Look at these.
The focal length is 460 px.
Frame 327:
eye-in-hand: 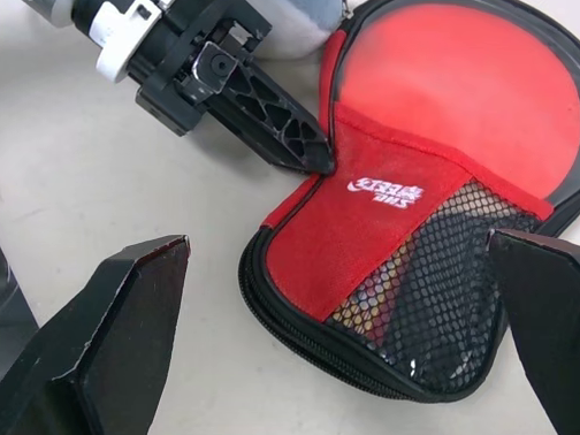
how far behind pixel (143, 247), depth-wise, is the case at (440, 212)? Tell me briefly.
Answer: The front-to-back separation from pixel (143, 247) back to the case at (440, 212) is 12.4cm.
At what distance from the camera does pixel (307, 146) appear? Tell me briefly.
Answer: From where the picture was taken, pixel (307, 146) is about 21.0cm away.
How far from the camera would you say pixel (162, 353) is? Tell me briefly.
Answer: The distance between the lens and pixel (162, 353) is 8.6cm.
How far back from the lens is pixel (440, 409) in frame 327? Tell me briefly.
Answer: Along the camera's viewing axis, pixel (440, 409) in frame 327 is 20.3cm out.
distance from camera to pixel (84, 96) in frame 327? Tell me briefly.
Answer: Pixel (84, 96) in frame 327 appears at a camera distance of 25.3cm.
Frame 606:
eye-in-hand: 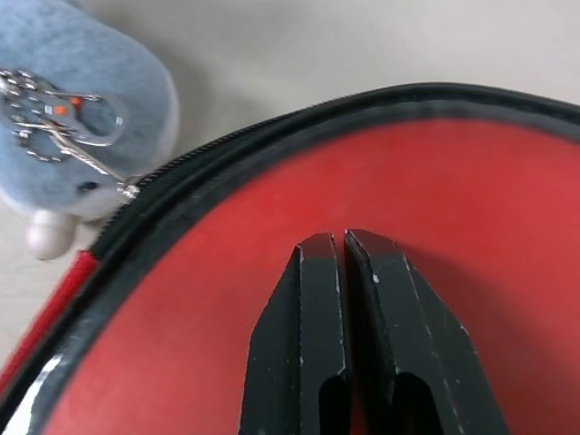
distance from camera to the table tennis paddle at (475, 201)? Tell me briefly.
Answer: Measured from the camera, the table tennis paddle at (475, 201) is 11.2cm away.
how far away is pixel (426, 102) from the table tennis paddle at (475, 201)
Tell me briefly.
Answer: Pixel (426, 102) lies at a distance from the table tennis paddle at (475, 201) of about 3.5cm.
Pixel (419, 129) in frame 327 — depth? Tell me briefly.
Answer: The depth of pixel (419, 129) in frame 327 is 24.2cm.
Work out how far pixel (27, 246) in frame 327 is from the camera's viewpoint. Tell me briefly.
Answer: The camera sees pixel (27, 246) in frame 327 at a depth of 21.6cm.
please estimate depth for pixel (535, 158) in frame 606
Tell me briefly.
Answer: The depth of pixel (535, 158) in frame 606 is 11.7cm.
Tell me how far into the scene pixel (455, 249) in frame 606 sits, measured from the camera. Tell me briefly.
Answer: Pixel (455, 249) in frame 606 lies at roughly 10.8cm from the camera.
